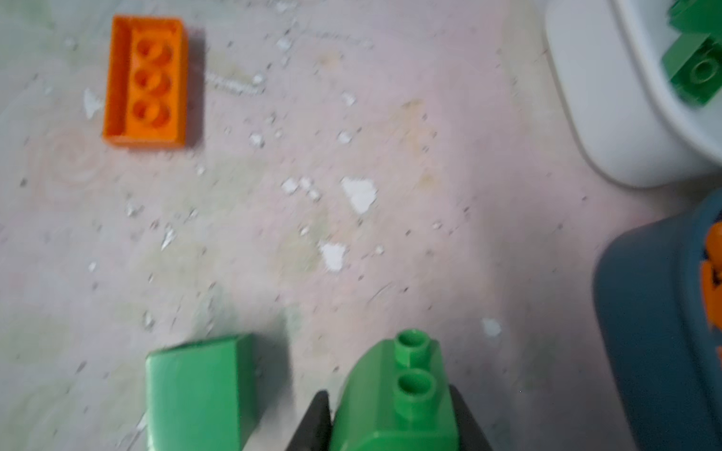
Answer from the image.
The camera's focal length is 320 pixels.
Okay, the surface at 14,338 versus the surface at 168,380: which one's closer to the camera? Answer in a sentence.

Between the surface at 14,338 and the surface at 168,380, the one that comes first in depth is the surface at 168,380.

please estimate depth for the surface at 184,418
No need to be exact. Answer in a sentence.

In camera coordinates, the surface at 184,418 has a depth of 5 inches.

The surface at 677,342 is how far from the surface at 184,418? No need to be exact. Answer in a sentence.

The surface at 677,342 lies at a distance from the surface at 184,418 of about 8 inches.

